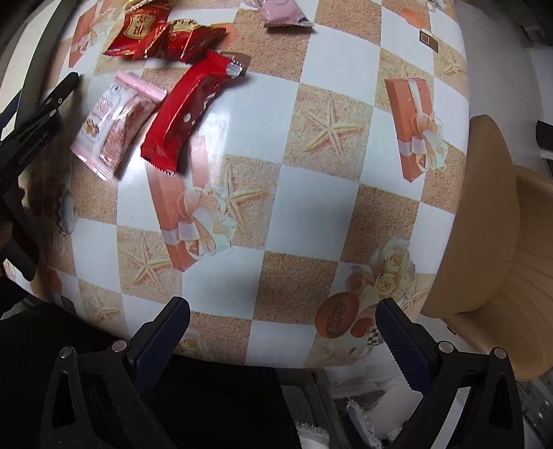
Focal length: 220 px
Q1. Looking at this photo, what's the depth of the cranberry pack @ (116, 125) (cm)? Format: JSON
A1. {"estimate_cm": 16.1}

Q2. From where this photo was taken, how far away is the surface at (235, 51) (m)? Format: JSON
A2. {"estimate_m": 0.178}

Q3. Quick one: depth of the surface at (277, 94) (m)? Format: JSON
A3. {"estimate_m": 0.196}

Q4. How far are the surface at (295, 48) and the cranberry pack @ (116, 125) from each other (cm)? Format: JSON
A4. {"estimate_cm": 20.0}

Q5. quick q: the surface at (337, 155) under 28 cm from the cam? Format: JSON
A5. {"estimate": true}

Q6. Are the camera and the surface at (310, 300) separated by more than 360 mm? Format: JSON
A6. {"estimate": false}

